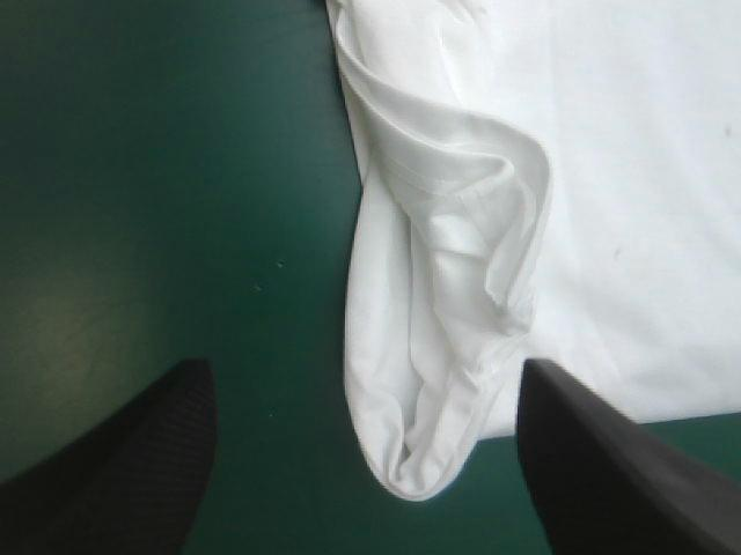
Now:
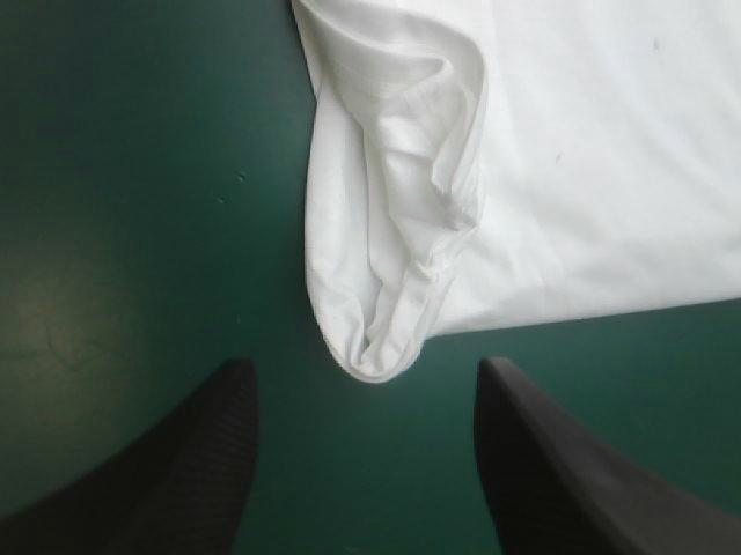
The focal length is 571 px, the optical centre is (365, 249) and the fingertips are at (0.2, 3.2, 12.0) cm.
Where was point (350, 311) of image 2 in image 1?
[389, 417]
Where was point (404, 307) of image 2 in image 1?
[449, 418]
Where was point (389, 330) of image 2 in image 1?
[432, 443]
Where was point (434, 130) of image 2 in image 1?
[490, 229]
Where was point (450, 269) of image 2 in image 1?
[499, 375]
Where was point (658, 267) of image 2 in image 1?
[722, 374]
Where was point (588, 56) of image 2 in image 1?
[654, 143]
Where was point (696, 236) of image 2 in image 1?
out of view
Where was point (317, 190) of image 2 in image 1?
[360, 284]
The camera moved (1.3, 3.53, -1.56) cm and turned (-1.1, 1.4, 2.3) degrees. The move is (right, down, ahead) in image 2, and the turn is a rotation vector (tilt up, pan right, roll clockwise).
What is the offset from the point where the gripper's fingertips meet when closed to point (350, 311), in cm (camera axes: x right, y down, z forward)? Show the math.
In image 1: (389, 417)
Lens distortion: small
With the camera's turn undone = (389, 417) rotated by (1.1, -1.4, -2.3) degrees = (381, 404)
Shift in y = 404 − 311 = 93 px
Pixels from centre = 404 − 249 = 155 px
Depth = (focal length × move down − pixels from centre × move ahead) ÷ shift = (571 × 3.53 − 155 × (-1.56)) ÷ 93 = (2015.63 − (-241.8)) ÷ 93 = 2257.43 ÷ 93 = 24.3 cm
Right of the camera = (x − centre x) × depth ÷ focal length = (350 − 365) × 24.3 ÷ 571 = -0.6 cm
Down from the camera = (y − centre y) × depth ÷ focal length = (311 − 249) × 24.3 ÷ 571 = 2.6 cm
Offset = (right, down, depth) − fingertips = (-0.6, 2.6, 24.3) − (0.2, 3.2, 12.0) = (-0.8, -0.6, 12.3) cm
Between the fingers? no
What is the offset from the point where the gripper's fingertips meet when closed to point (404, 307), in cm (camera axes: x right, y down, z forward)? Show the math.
In image 1: (449, 418)
Lens distortion: small
With the camera's turn undone = (449, 418) rotated by (1.1, -1.4, -2.3) degrees = (441, 402)
Shift in y = 402 − 307 = 95 px
Pixels from centre = 402 − 249 = 153 px
Depth = (focal length × move down − pixels from centre × move ahead) ÷ shift = (571 × 3.53 − 153 × (-1.56)) ÷ 95 = (2015.63 − (-238.68)) ÷ 95 = 2254.31 ÷ 95 = 23.7 cm
Right of the camera = (x − centre x) × depth ÷ focal length = (404 − 365) × 23.7 ÷ 571 = 1.6 cm
Down from the camera = (y − centre y) × depth ÷ focal length = (307 − 249) × 23.7 ÷ 571 = 2.4 cm
Offset = (right, down, depth) − fingertips = (1.6, 2.4, 23.7) − (0.2, 3.2, 12.0) = (1.4, -0.8, 11.7) cm
Between the fingers? no
